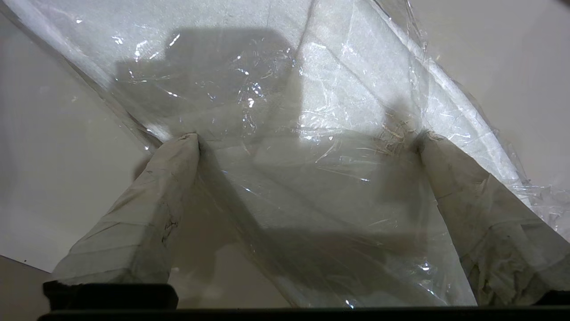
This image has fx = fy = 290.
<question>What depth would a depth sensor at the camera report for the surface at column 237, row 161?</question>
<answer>~12.1 cm</answer>
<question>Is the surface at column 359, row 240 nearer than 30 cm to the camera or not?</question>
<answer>Yes</answer>
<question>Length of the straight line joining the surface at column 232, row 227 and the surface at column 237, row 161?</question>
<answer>~3.2 cm</answer>
